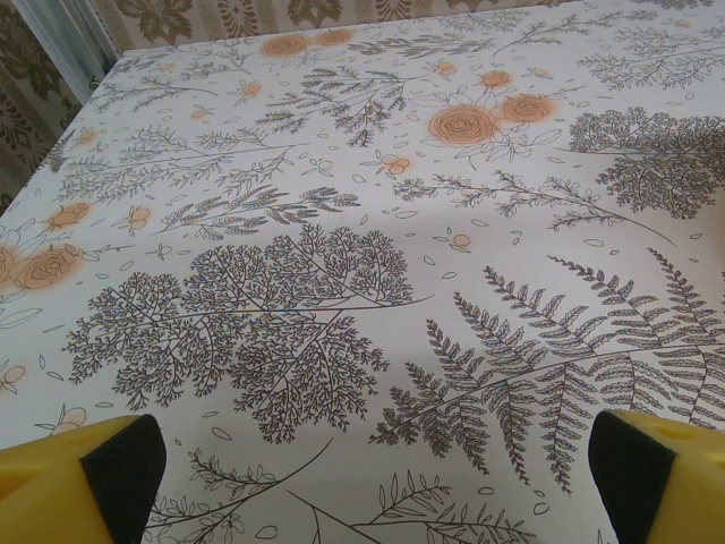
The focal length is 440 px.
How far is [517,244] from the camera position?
0.666 ft

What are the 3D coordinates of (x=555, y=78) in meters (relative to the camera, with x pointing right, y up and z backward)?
(0.123, 0.126, -0.284)

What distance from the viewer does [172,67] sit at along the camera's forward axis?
355 millimetres

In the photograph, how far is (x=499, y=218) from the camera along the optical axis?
214mm

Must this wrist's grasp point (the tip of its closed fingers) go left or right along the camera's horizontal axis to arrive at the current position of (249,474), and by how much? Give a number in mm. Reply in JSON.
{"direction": "left", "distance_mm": 42}

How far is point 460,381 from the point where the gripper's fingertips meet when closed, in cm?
7.9

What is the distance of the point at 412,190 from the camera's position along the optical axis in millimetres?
233

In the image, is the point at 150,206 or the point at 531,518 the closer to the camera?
the point at 531,518

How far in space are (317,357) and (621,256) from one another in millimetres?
139

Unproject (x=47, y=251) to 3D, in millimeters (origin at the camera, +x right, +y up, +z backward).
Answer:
(-172, 12, -236)

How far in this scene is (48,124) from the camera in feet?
1.23

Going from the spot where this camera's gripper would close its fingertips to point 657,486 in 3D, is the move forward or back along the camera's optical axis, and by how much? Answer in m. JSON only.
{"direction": "back", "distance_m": 0.021}

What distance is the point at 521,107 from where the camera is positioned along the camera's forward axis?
0.27m

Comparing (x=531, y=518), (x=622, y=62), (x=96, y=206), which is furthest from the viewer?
(x=622, y=62)

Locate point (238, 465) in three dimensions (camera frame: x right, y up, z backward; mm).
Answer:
(-45, -68, -155)

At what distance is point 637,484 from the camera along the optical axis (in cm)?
7.8

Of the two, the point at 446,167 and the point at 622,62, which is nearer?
the point at 446,167

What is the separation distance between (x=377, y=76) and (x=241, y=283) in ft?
0.62

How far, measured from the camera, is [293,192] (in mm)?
243

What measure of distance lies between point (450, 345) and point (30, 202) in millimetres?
263

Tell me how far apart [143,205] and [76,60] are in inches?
9.59

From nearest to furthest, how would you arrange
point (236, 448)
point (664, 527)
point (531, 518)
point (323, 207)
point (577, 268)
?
point (664, 527), point (531, 518), point (236, 448), point (577, 268), point (323, 207)

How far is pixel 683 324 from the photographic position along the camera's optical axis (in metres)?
0.17

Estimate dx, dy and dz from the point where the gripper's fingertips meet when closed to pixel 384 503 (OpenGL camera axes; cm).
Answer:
(0.4, -4.1, -4.9)

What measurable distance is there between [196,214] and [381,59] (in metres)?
0.18

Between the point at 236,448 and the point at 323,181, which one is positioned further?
the point at 323,181

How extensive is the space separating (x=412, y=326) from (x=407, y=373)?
0.069ft
